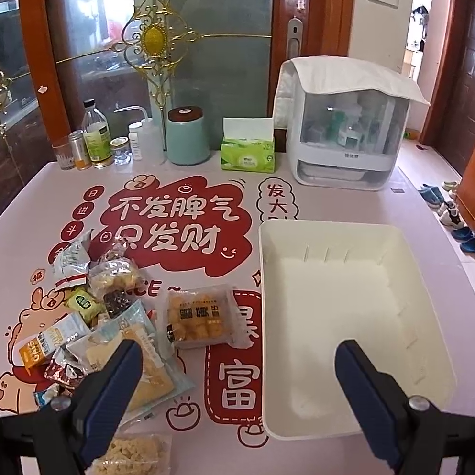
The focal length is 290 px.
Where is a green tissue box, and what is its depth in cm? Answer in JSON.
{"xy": [248, 155], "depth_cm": 65.2}
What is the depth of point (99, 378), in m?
0.086
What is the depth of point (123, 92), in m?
0.655
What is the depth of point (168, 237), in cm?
54.1
